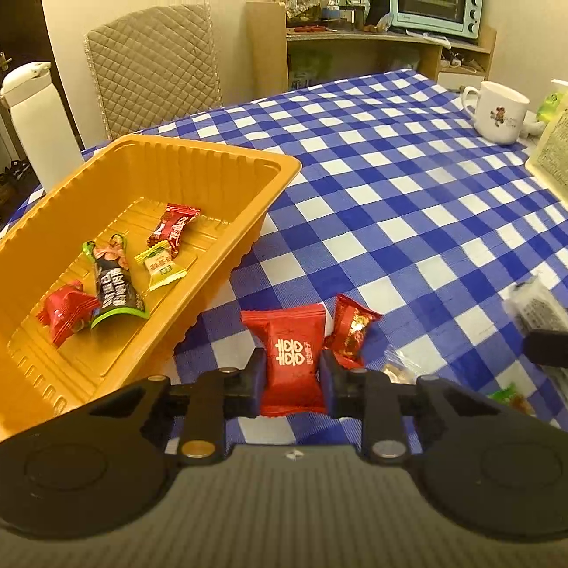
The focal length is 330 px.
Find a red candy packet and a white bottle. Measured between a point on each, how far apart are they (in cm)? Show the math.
Red candy packet: pixel (291, 334), depth ≈ 15.5 cm
White bottle: pixel (41, 131), depth ≈ 26.8 cm
Offset in the image plane ≈ 35.6 cm
Depth offset = 26.8 - 15.5 = 11.3 cm
Total distance = √(offset in the image plane² + depth offset²) = √(35.6² + 11.3²) = 37.4 cm
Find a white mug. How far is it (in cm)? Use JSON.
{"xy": [497, 115], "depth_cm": 36.7}
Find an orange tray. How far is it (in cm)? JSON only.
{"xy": [126, 170], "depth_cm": 29.8}
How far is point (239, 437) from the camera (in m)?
0.172
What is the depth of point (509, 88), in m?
0.375
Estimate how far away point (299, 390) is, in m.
0.139
